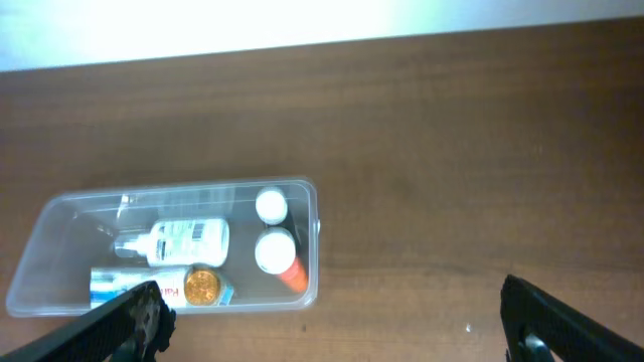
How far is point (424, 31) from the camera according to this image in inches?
22.95

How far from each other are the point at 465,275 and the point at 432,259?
40 millimetres

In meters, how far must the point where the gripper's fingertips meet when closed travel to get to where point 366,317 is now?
0.312

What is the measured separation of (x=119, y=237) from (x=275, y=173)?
0.743 ft

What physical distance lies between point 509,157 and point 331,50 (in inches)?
13.57

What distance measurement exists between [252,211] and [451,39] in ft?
1.483

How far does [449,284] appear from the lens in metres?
0.383

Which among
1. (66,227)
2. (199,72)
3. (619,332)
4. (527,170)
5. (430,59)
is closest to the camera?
(619,332)

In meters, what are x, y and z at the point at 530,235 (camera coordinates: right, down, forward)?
(0.259, 0.069, 0.397)

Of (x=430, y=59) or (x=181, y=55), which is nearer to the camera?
(x=430, y=59)

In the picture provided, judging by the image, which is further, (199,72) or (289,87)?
(199,72)

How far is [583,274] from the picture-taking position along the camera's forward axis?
370 millimetres

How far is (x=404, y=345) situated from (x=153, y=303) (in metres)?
0.341

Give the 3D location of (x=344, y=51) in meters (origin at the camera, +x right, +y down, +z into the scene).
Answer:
(0.046, -0.230, 0.584)

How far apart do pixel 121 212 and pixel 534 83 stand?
62.6 centimetres

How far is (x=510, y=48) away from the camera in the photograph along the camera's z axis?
0.543m

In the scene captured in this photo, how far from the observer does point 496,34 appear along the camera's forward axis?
56.2cm

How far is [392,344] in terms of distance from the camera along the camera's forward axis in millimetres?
360

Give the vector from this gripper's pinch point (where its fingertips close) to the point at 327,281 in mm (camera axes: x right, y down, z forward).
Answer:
(11, 90, 306)

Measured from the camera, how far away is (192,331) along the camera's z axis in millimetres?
391

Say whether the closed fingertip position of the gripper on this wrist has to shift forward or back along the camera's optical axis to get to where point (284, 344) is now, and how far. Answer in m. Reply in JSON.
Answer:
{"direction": "forward", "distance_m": 0.278}

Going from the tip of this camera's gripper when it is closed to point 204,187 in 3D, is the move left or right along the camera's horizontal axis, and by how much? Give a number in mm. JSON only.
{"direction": "left", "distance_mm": 132}

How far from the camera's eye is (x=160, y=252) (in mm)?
407

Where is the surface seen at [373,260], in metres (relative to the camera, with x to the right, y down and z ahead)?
(0.068, 0.101, 0.405)

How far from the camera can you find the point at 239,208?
0.421 m

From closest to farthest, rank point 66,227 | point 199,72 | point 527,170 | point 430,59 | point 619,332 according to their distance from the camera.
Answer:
point 619,332 → point 66,227 → point 527,170 → point 430,59 → point 199,72

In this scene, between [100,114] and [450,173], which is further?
[100,114]
